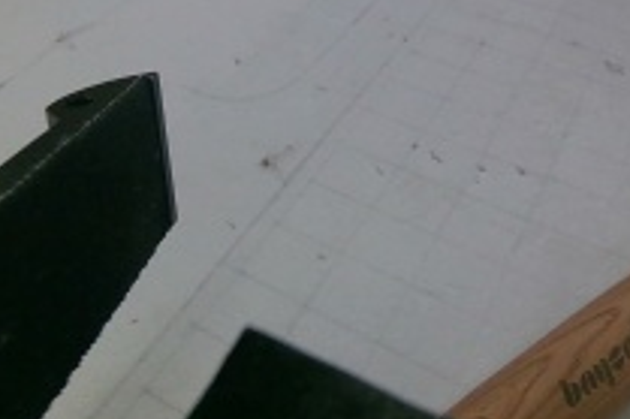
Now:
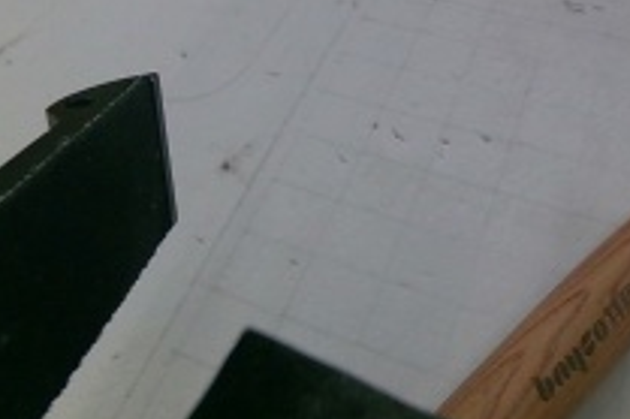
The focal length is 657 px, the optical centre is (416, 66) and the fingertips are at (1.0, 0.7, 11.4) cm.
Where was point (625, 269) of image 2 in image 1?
out of view
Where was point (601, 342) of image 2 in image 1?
out of view
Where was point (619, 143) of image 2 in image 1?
out of view
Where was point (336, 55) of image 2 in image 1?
[382, 80]
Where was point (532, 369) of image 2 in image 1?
[560, 373]
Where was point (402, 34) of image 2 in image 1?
[448, 70]
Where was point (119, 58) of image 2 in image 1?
[175, 56]
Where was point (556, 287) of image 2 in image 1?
[584, 307]
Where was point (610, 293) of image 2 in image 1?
out of view
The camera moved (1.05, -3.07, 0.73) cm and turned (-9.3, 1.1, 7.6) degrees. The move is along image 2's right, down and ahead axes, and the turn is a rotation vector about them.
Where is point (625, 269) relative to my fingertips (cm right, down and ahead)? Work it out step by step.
Same point in image 1: out of view, so can't triangulate
Depth ≈ 17.4 cm
Right of the camera = (x - centre x) × depth / focal length = (625 - 416) × 17.4 / 657 = 5.5 cm
Down from the camera = (y - centre y) × depth / focal length = (269 - 66) × 17.4 / 657 = 5.4 cm
Offset = (right, down, depth) - fingertips = (5.5, 5.4, 17.4) - (1.0, 0.7, 11.4) = (4.5, 4.7, 6.0) cm
Is that point where the fingertips would close? no
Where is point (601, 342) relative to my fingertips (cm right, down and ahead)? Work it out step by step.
Same point in image 1: out of view, so can't triangulate
Depth ≈ 16.2 cm
Right of the camera = (x - centre x) × depth / focal length = (601 - 416) × 16.2 / 657 = 4.6 cm
Down from the camera = (y - centre y) × depth / focal length = (342 - 66) × 16.2 / 657 = 6.8 cm
Offset = (right, down, depth) - fingertips = (4.6, 6.8, 16.2) - (1.0, 0.7, 11.4) = (3.6, 6.1, 4.8) cm
Is that point where the fingertips would close? no
